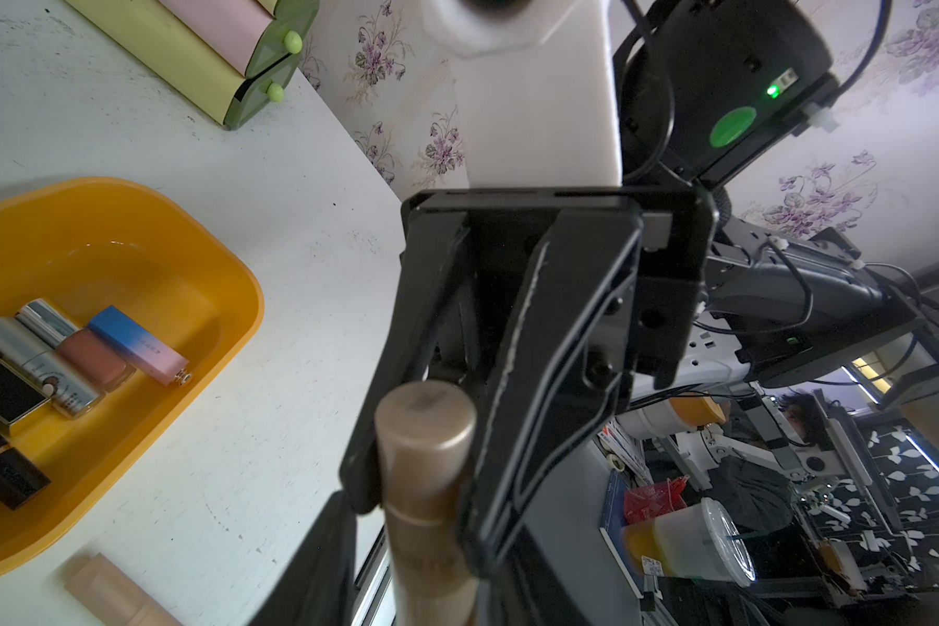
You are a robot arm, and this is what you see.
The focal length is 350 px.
Question: How should I move, left or right, to get my gripper in line with the shallow orange-yellow plastic storage box at pixel (254, 319)?
(A) left (B) right
Answer: (A) left

Question: Give the along-axis distance from the fingertip plane to the shallow orange-yellow plastic storage box at pixel (254, 319).
(A) 21 cm (B) 74 cm (C) 40 cm (D) 137 cm
Answer: (A) 21 cm

